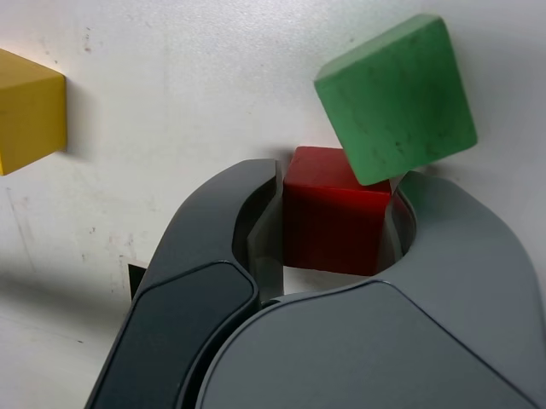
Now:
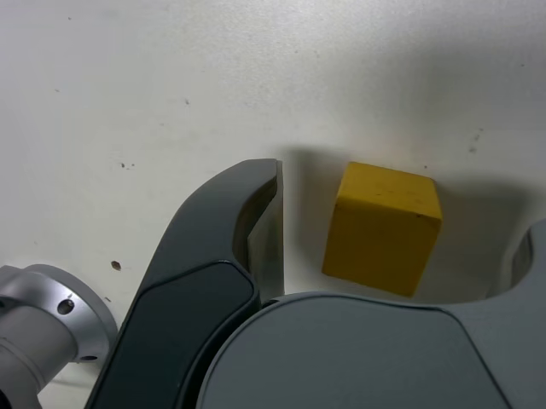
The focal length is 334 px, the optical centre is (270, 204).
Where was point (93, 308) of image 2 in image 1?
out of view
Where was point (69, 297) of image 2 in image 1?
out of view
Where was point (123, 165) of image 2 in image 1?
out of view
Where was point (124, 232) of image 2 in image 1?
out of view
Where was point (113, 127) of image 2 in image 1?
out of view
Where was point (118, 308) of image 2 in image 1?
out of view
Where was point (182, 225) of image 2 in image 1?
on the gripper
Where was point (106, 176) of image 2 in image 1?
out of view
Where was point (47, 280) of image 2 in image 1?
out of view
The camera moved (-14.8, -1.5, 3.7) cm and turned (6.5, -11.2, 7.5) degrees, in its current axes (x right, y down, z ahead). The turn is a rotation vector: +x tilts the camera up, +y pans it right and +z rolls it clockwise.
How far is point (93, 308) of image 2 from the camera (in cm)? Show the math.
Match in image 1: out of view, so can't triangulate
Depth ≈ 26.3 cm
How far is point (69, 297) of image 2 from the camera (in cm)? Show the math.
Match in image 1: out of view, so can't triangulate
Depth ≈ 26.0 cm
